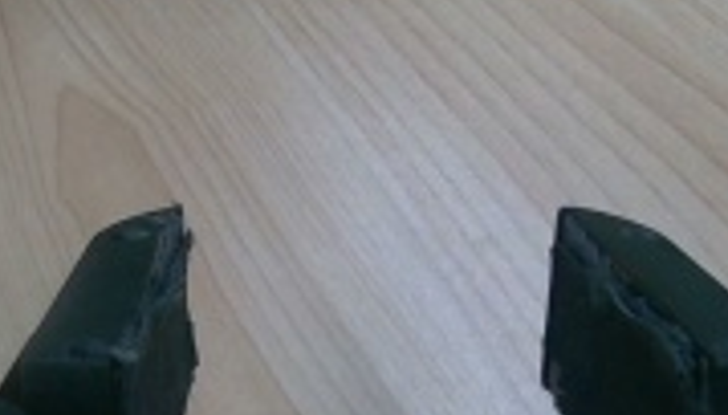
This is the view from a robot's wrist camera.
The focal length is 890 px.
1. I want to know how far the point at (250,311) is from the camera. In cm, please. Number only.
18.0
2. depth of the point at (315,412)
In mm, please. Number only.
167
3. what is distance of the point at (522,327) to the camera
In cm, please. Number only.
17.3
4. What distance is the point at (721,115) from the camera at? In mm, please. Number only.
197
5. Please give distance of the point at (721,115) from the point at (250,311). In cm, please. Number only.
11.0
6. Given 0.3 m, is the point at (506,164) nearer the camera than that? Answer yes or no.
yes
